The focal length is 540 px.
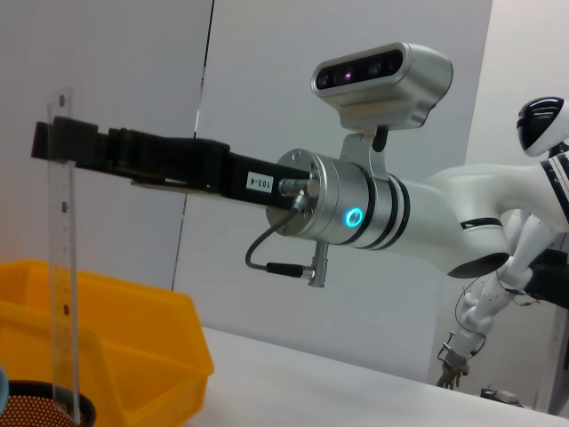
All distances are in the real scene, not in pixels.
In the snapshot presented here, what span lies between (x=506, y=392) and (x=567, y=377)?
0.372 meters

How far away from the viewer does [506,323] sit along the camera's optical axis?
2286mm

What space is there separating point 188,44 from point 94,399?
1.905 ft

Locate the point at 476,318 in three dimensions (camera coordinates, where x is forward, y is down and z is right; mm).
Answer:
(1809, 342, 657)

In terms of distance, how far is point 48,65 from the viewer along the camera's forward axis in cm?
54.7

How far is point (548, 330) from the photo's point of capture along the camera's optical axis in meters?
2.205

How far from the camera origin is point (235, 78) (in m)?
0.815

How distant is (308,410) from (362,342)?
0.221 meters

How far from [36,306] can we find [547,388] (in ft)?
6.231

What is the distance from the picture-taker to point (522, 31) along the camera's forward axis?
219.7 cm

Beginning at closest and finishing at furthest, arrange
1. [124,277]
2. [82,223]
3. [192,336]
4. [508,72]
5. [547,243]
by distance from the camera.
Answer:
[192,336], [82,223], [124,277], [547,243], [508,72]

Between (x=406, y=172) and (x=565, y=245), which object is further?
(x=565, y=245)

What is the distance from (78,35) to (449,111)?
0.476m

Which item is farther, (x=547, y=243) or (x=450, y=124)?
(x=547, y=243)

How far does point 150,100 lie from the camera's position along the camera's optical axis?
73.7 cm

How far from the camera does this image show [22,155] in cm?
53.4

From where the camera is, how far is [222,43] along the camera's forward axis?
0.816m

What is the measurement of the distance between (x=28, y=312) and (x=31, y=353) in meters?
0.031

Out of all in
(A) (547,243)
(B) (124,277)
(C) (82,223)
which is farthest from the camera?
(A) (547,243)

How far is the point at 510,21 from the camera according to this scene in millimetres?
2206

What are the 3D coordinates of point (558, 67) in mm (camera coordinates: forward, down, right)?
(2176, -592, 1114)

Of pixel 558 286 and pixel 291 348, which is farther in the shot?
pixel 558 286

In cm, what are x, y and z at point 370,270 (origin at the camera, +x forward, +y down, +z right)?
(77.8, 7.9, 13.2)
